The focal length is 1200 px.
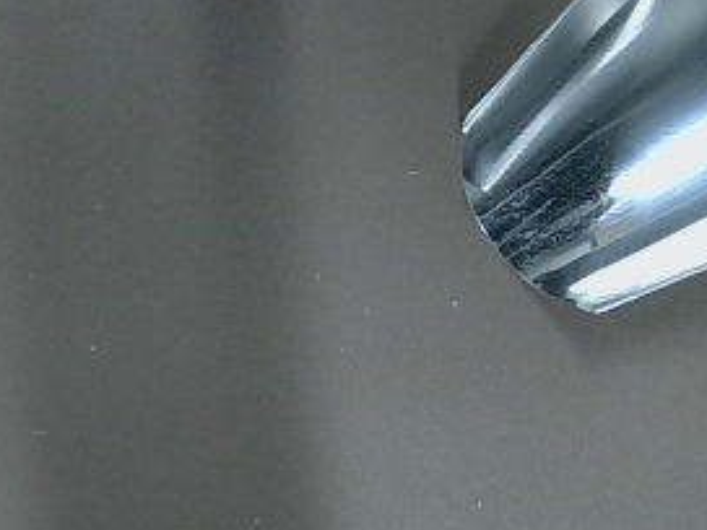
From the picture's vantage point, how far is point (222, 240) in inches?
14.89

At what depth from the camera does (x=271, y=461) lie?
379mm

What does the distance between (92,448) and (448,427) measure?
0.372 feet

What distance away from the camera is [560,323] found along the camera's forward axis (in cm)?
37.0

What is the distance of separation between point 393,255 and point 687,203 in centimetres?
9.0

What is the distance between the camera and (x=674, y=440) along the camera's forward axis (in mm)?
368

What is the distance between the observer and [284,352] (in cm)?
37.8

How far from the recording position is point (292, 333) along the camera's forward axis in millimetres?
377

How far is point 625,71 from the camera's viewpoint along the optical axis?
351 mm

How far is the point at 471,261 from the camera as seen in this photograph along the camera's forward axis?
0.37 meters

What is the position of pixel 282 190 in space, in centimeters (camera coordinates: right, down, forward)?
(-2.2, -2.3, 37.6)

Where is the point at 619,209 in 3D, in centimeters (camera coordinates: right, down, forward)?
(7.9, -1.7, 35.7)

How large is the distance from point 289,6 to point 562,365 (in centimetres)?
14.0

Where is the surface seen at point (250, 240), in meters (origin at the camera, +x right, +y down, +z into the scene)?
(-0.032, -0.008, 0.377)

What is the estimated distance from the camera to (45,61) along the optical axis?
1.250 ft

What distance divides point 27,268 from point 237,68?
0.302ft

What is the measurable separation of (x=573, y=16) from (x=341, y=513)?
167 mm
